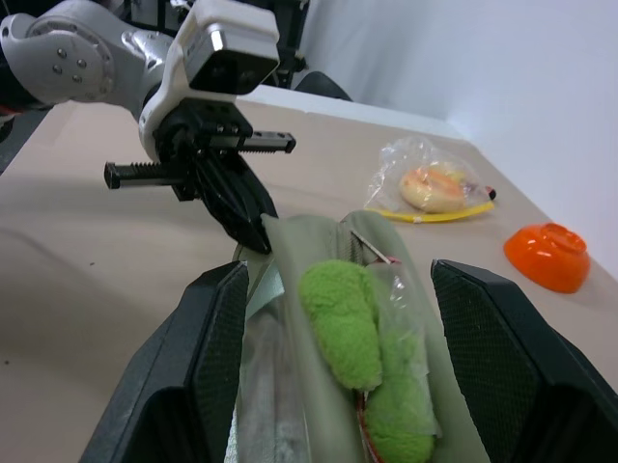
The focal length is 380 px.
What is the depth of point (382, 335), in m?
0.12
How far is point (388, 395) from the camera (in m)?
0.12
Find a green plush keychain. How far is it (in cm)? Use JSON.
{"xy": [365, 361], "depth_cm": 11.6}
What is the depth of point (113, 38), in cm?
25.2
